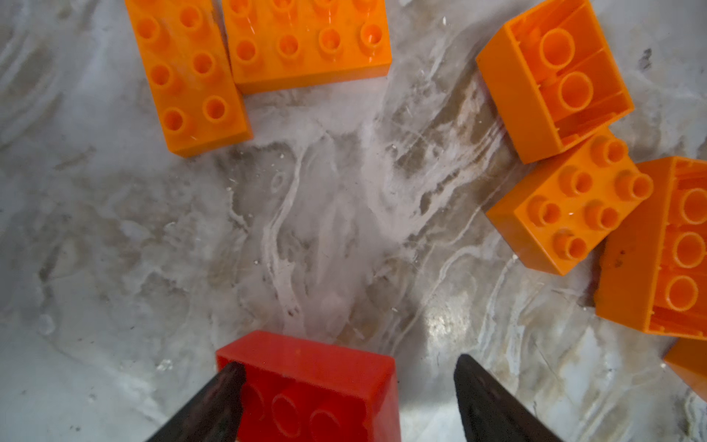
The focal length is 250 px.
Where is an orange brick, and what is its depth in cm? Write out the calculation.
Location: (197, 97)
Endpoints: (148, 81), (226, 58)
Apparent size = √((226 - 148)² + (81 - 58)²) = 81 px
Actual size ≈ 2.9 cm
Distance from the camera = focal length × actual size / apparent size = 250 × 2.9 / 81 = 9.0 cm
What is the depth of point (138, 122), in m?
0.10
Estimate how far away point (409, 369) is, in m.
0.11
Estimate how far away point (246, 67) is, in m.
0.10
